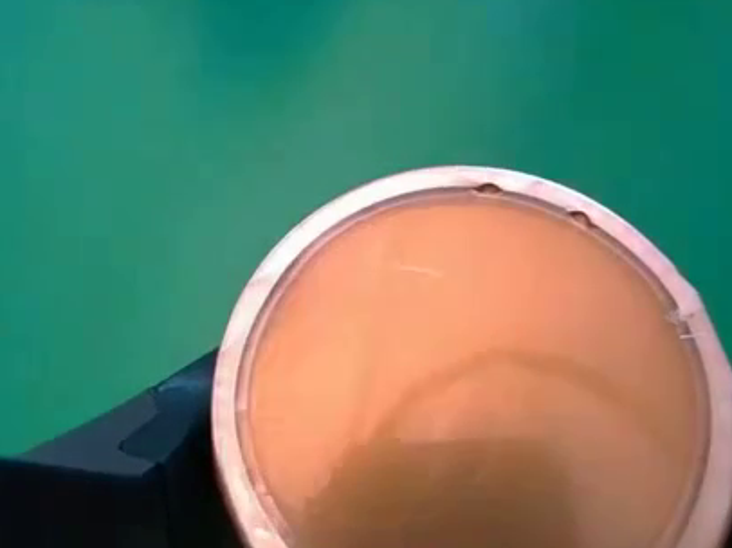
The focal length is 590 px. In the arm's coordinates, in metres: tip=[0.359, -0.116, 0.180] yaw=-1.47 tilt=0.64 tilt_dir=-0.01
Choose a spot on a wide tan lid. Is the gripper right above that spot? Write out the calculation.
Wide tan lid: pixel (476, 368)
Where the gripper would land: (430, 351)
Offset right in the picture: about 0.001 m
Offset up in the picture: about -0.005 m
Picture right, in the arm's axes = (cos(yaw), sin(yaw)) = (cos(-1.47), sin(-1.47)) = (0.101, -0.995)
Picture up, in the arm's axes = (-sin(yaw), cos(yaw)) = (0.995, 0.101)
Move = offset right * picture right + offset up * picture up = 0.001 * (0.101, -0.995) + (-0.005) * (0.995, 0.101) = (-0.005, -0.002) m
Target = tip + move = (0.359, -0.116) + (-0.005, -0.002) = (0.354, -0.118) m
Length of the move = sqrt((-0.005)^2 + (-0.002)^2) = 0.005 m
Lined up (within 0.02 m)? 0.005 < 0.02, so yes
